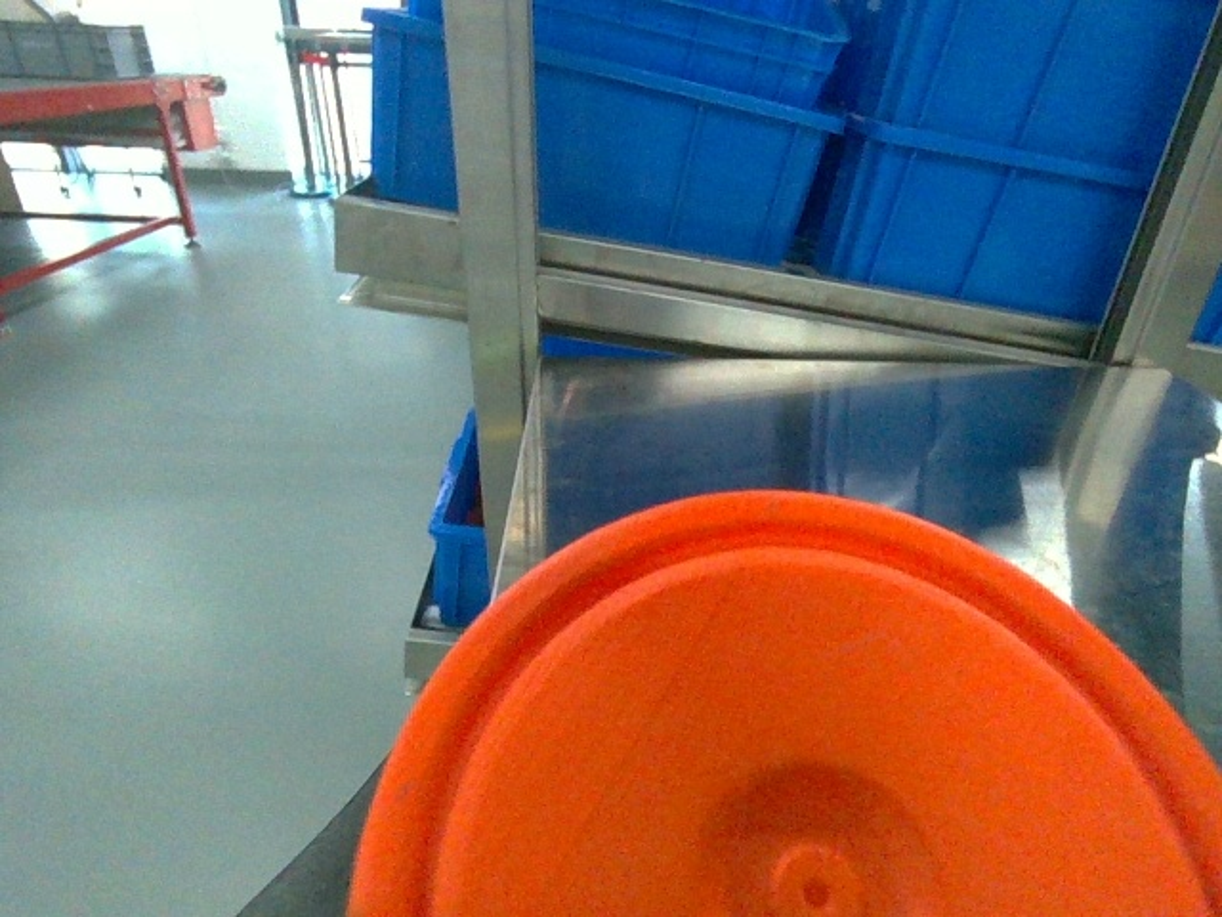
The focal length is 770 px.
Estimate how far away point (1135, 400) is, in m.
0.69
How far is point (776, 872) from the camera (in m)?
0.08
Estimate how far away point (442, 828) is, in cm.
7.4
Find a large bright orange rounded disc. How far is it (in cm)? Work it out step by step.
Location: (770, 705)
Edges: (419, 704), (1163, 704)
Size in pixels = 1163 - 419 = 744 px
Real size ≈ 7.7 cm
Depth = focal length * real size / size in pixels = 770 * 7.7 / 744 = 8.0 cm
